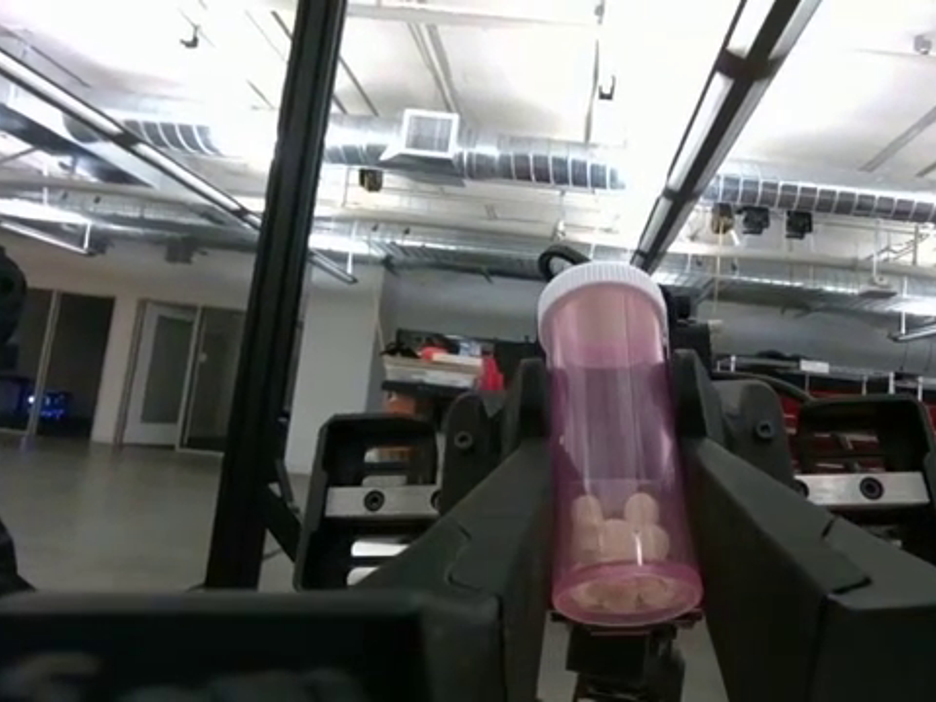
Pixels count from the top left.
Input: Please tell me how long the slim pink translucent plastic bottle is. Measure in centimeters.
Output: 6.4cm
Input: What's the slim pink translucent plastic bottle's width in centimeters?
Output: 2.0cm
